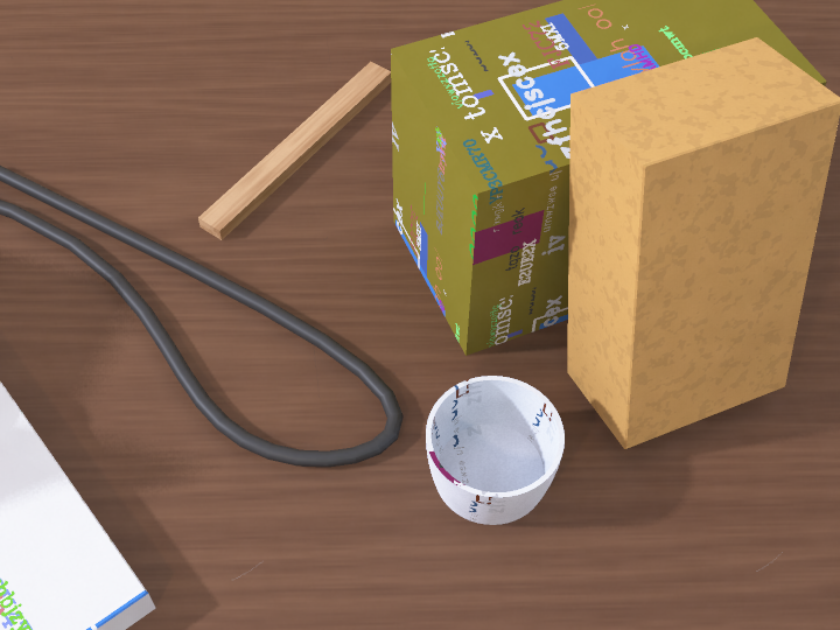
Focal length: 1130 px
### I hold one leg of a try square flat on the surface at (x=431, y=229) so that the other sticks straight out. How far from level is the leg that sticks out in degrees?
Roughly 0 degrees

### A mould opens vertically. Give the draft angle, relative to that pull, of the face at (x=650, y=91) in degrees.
Roughly 77 degrees

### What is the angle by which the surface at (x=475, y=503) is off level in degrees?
Roughly 86 degrees

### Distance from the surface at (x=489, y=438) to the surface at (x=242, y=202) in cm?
Roughly 14 cm

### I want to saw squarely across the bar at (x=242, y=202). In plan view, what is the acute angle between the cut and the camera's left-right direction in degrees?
Roughly 35 degrees

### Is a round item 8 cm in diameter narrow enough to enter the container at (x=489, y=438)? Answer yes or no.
No

